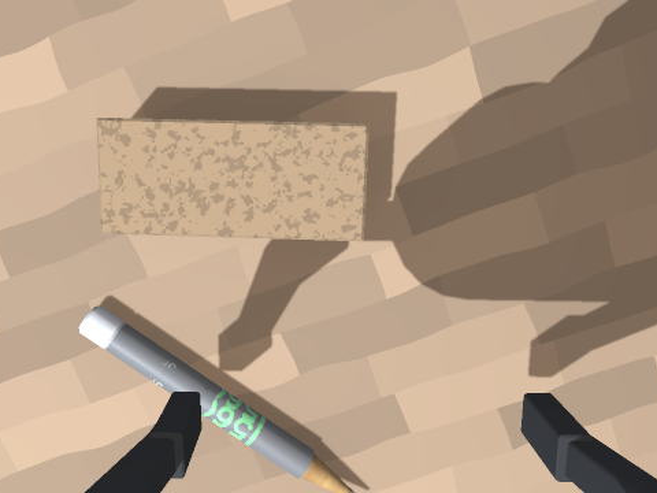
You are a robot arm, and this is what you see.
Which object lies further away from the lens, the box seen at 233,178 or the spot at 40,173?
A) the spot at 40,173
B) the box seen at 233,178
A) the spot at 40,173
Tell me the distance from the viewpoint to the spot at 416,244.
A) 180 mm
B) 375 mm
A) 180 mm
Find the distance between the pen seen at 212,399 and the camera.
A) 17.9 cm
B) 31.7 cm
A) 17.9 cm
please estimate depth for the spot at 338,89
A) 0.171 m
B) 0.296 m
A) 0.171 m
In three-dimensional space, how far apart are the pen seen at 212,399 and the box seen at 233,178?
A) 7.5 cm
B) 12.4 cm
A) 7.5 cm
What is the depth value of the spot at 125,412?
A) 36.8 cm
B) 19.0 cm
B) 19.0 cm
